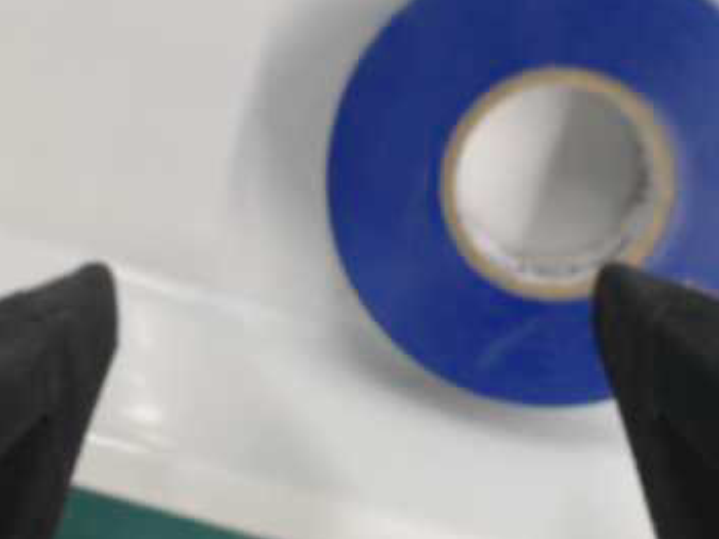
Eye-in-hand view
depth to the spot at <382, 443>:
21.8 cm
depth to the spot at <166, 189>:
22.8 cm
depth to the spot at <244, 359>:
22.9 cm
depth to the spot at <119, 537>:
24.5 cm
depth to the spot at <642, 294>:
14.7 cm
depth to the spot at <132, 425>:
20.5 cm
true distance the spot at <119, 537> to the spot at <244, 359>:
4.5 cm
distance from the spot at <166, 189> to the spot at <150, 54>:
2.4 cm
